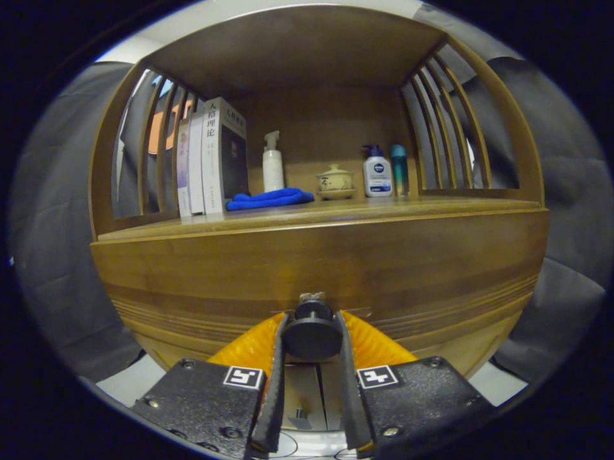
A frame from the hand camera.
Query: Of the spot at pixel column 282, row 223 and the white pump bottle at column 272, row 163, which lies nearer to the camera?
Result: spot at pixel column 282, row 223
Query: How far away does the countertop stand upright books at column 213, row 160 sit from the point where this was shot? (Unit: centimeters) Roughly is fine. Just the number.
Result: 32
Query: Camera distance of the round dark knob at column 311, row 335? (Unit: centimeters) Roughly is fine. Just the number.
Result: 10
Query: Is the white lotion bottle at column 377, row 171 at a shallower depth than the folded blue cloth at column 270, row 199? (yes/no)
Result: no
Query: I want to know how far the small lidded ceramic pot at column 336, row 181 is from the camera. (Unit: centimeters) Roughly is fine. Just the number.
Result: 39
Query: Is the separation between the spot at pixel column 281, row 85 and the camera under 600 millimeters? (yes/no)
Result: yes
